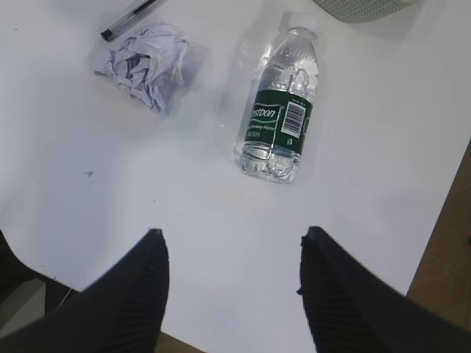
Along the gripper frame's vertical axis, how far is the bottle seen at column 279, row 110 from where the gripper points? down by 2.4 cm
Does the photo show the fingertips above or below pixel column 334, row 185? below
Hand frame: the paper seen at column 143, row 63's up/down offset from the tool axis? up by 2.1 cm
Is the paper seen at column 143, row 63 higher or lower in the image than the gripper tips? higher
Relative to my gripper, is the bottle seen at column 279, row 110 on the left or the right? right
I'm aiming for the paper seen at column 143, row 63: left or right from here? left
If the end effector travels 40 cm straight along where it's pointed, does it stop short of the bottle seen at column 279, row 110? nope
